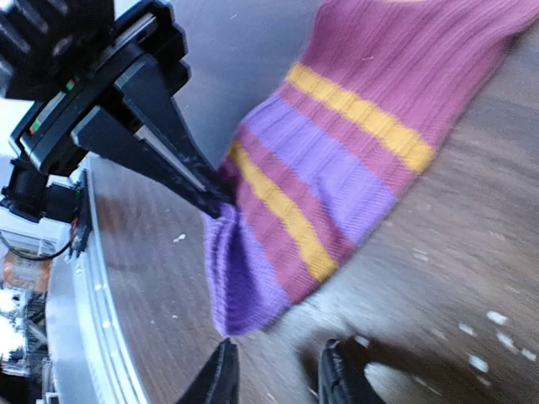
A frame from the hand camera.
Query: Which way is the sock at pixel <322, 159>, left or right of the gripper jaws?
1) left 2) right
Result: 2)
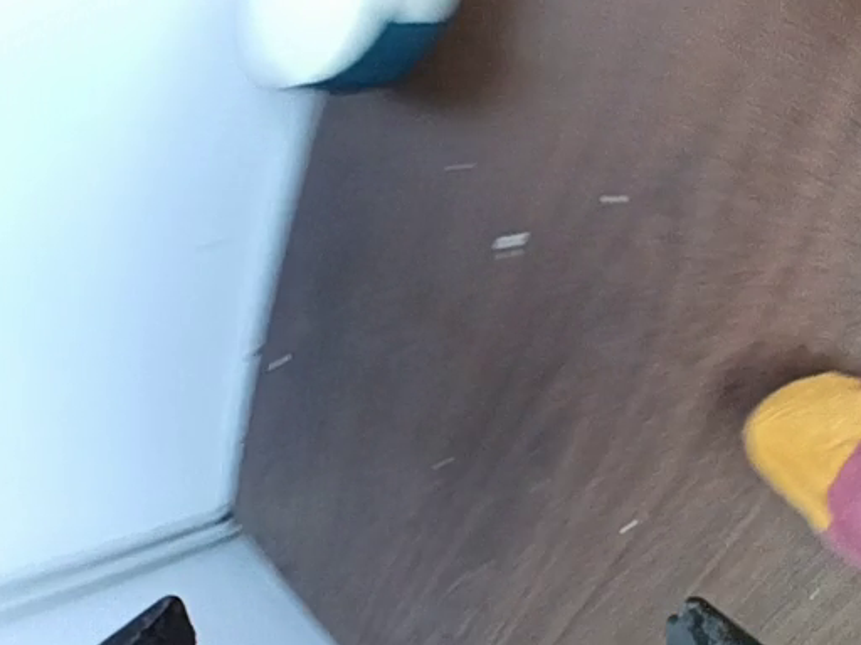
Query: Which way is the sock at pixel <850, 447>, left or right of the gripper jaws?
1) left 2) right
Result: 2)
